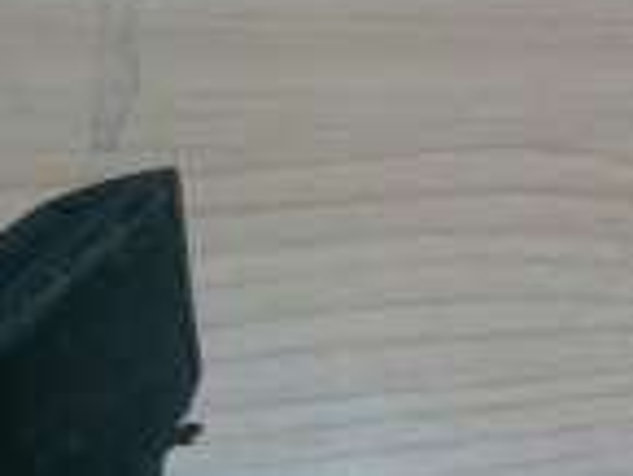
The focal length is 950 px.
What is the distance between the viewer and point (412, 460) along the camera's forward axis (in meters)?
0.151

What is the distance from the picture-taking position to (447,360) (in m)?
0.165

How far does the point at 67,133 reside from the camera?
0.209 metres

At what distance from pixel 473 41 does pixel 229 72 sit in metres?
0.059

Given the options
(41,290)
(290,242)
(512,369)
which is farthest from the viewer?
(290,242)

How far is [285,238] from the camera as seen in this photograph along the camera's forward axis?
7.32 inches

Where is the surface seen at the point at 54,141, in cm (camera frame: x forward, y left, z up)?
(20.6, 5.1, 2.0)

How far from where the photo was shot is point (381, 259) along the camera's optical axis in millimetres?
182

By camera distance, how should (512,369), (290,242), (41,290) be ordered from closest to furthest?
(41,290), (512,369), (290,242)

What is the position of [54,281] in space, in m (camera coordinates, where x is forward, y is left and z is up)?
(0.076, 0.018, -0.003)

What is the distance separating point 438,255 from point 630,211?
4.3cm

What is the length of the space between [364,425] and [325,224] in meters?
0.046

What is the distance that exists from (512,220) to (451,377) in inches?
1.63

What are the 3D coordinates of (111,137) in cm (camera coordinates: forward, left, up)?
(20.8, 4.0, 2.1)

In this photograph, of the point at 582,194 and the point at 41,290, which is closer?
the point at 41,290

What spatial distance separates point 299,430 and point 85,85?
0.102m

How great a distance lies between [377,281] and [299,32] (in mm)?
83

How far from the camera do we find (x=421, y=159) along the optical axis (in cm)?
20.2

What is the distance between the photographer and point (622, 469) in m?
0.148

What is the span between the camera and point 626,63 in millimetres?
227

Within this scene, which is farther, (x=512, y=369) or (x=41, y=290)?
(x=512, y=369)

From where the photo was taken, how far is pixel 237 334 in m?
0.170
